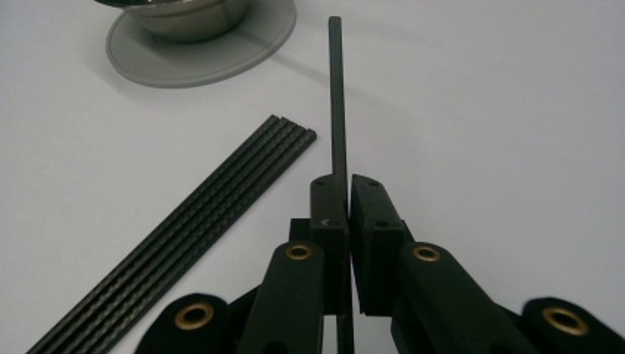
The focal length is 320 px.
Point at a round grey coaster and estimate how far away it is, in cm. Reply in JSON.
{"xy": [156, 62], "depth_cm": 24.3}
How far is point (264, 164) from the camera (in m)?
0.183
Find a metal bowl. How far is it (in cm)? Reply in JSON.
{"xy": [183, 21], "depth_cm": 22.2}
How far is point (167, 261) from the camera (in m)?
0.157
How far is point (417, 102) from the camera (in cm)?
20.6
